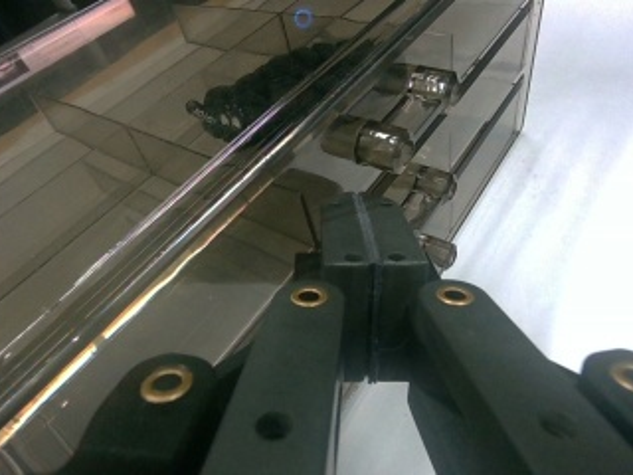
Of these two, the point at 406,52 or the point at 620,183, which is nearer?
the point at 406,52

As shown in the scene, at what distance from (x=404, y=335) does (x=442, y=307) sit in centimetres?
1.3

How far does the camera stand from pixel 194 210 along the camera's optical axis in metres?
0.07

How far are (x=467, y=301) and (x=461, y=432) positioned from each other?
0.82 inches

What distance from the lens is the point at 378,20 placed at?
4.04 inches

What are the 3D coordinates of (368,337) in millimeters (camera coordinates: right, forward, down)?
(10, 82, 19)

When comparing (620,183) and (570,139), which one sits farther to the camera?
(570,139)

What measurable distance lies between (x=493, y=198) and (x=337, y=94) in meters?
0.13

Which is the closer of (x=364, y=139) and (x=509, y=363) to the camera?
(x=509, y=363)

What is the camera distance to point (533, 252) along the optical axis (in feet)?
0.56

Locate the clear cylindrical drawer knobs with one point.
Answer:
[372,141]

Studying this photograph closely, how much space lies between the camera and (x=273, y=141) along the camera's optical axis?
0.08 m

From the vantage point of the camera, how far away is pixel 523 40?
0.557 ft

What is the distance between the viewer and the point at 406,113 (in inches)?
4.34

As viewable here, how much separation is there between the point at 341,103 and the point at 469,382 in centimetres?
5.8

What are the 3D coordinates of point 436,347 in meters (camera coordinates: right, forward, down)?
(0.019, 0.066, 0.017)

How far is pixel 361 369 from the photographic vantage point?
0.08 m

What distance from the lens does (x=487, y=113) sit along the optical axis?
167 millimetres
